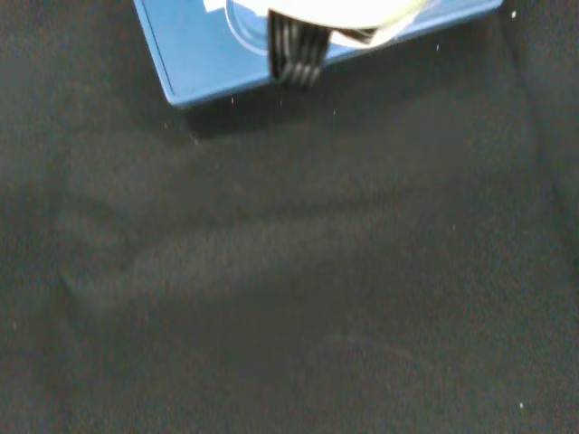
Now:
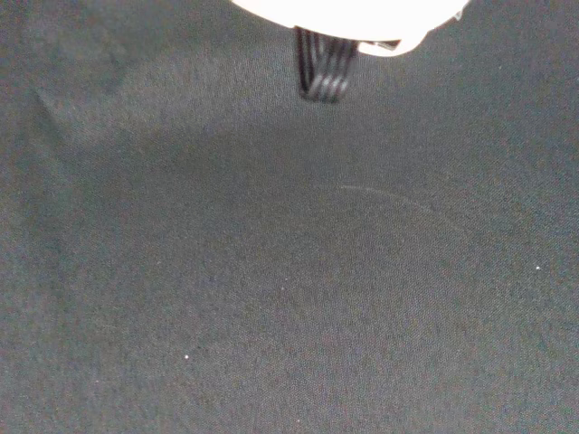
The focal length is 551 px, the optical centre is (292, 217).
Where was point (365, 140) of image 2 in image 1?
[341, 295]
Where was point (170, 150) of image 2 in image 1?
[172, 315]
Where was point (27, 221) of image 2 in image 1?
[43, 389]
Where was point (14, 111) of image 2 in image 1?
[40, 292]
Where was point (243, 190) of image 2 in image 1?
[236, 346]
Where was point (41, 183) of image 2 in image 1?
[58, 353]
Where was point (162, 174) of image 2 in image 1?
[164, 336]
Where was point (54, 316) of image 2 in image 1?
out of view
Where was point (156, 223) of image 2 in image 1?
[158, 383]
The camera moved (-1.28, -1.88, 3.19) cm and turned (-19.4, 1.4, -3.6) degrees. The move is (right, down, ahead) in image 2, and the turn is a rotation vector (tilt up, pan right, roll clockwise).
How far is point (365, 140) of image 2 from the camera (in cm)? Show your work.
In image 1: (341, 295)
Lens distortion: small
With the camera's turn undone = (341, 295) rotated by (19.4, -1.4, 3.6) degrees = (329, 109)
Disparity in x = 329 - 365 = -36 px
Pixels from centre = 329 - 292 = 37 px
Depth = (focal length * move right - pixels from centre * move ahead) / disparity = (551 * (-1.28) - 37 * 3.19) / (-36) = (-705.28 - 118.03) / (-36) = -823.31 / (-36) = 22.9 cm
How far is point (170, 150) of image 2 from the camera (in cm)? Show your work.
In image 1: (172, 315)
Lens distortion: small
With the camera's turn undone = (172, 315) rotated by (19.4, -1.4, 3.6) degrees = (158, 118)
Disparity in y = 118 - 150 = -32 px
Pixels from centre = 118 - 217 = -99 px
Depth = (focal length * move down - pixels from centre * move ahead) / disparity = (551 * (-1.88) - (-99) * 3.19) / (-32) = (-1035.88 - (-315.81)) / (-32) = -720.07 / (-32) = 22.5 cm
